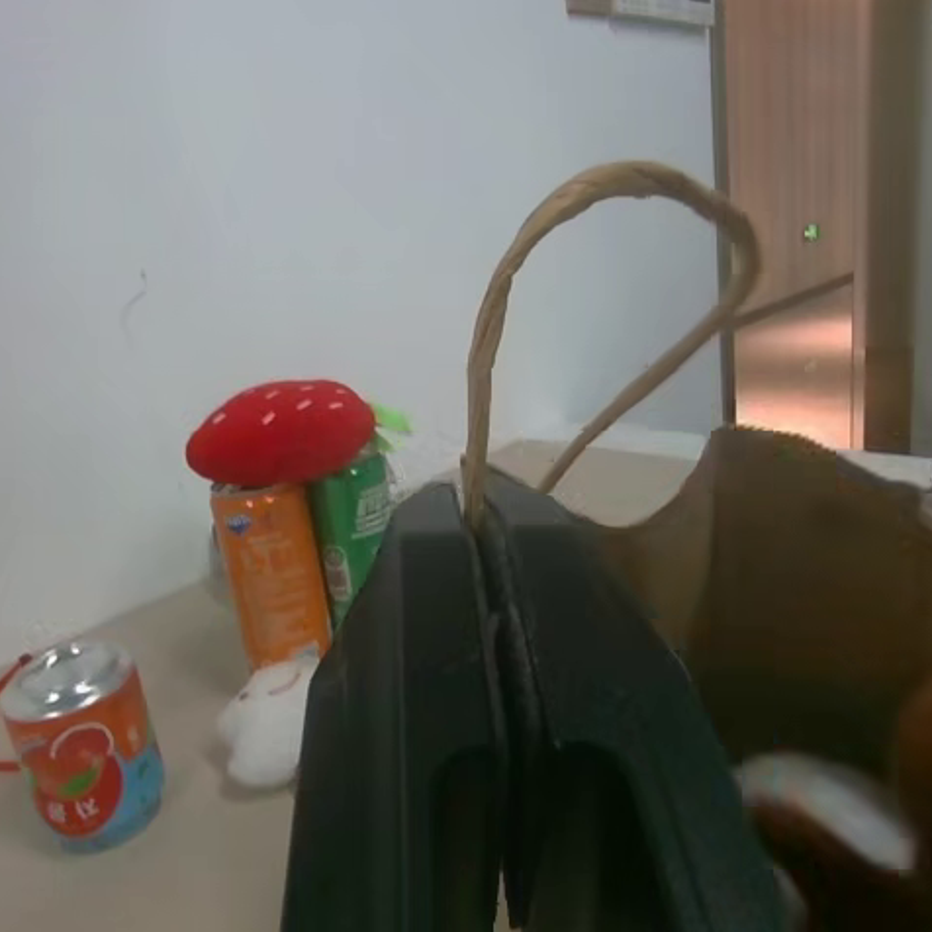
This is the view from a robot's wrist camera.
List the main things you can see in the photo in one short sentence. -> There are three drink cans, a strawberry plush, a small white plush, a brown paper bag with a twisted handle, and a dark gripper.
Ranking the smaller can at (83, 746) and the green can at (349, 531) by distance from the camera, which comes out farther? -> green can
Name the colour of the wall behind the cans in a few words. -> White or pale grey
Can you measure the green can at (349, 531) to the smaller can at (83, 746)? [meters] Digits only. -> 0.196
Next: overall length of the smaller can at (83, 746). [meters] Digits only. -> 0.106
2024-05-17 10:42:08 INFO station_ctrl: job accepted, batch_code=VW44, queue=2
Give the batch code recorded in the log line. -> VW44
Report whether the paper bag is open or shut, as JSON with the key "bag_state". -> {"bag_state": "open"}
